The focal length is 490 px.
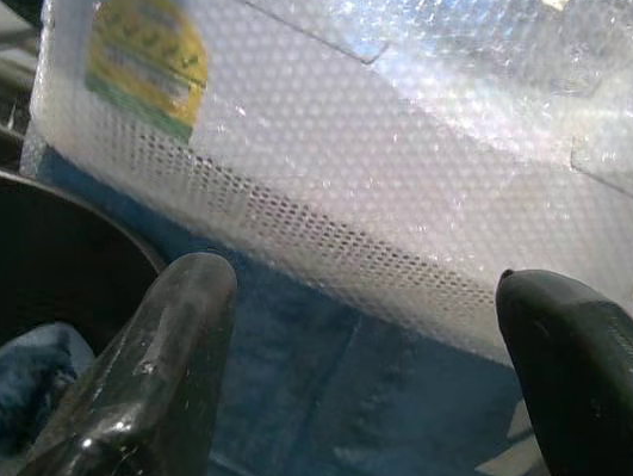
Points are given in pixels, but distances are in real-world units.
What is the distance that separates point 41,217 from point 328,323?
0.789 ft

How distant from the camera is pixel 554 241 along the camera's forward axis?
33.5cm

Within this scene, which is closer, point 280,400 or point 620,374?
point 620,374

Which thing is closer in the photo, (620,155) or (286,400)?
(620,155)

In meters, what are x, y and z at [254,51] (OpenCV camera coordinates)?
(-0.037, -0.113, 0.291)

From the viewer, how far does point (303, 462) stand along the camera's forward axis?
450 mm

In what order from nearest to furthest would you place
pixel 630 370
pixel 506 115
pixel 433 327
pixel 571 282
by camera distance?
pixel 630 370 < pixel 571 282 < pixel 506 115 < pixel 433 327

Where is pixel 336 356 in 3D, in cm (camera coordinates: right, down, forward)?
(1.8, 10.1, 41.3)

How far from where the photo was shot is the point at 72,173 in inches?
14.85

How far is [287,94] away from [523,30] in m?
0.143

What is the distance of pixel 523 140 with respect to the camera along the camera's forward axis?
29.8 centimetres

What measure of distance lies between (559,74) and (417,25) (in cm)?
9.0

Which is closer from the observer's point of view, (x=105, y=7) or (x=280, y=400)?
(x=105, y=7)

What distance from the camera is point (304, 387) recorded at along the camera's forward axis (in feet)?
1.393

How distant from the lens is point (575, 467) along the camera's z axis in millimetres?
72

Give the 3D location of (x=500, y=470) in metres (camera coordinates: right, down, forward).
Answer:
(0.184, 0.232, 0.477)

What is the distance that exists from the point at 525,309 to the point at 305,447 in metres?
0.403

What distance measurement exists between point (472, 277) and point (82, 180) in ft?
1.011

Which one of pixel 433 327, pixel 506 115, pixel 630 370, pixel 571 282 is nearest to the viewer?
pixel 630 370

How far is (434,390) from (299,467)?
0.474ft

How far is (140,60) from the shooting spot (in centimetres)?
31.0

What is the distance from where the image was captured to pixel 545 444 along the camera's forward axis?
8.1 centimetres

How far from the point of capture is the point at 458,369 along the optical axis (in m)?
0.423
